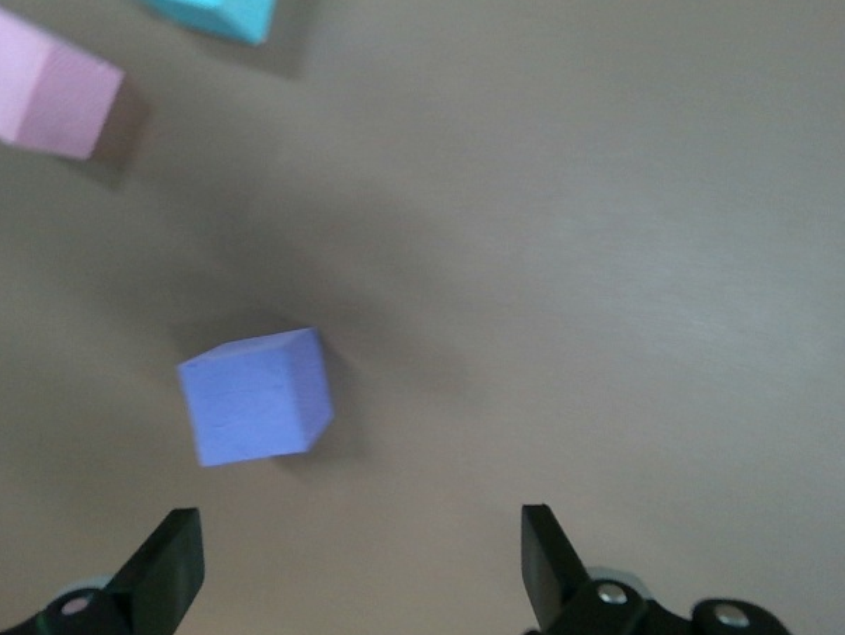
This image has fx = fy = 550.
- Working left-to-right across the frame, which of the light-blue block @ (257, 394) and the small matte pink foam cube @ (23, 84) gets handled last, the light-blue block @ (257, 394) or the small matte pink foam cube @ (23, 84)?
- the light-blue block
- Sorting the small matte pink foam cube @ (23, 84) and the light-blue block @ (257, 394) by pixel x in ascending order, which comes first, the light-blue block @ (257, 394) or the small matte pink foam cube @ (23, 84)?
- the small matte pink foam cube
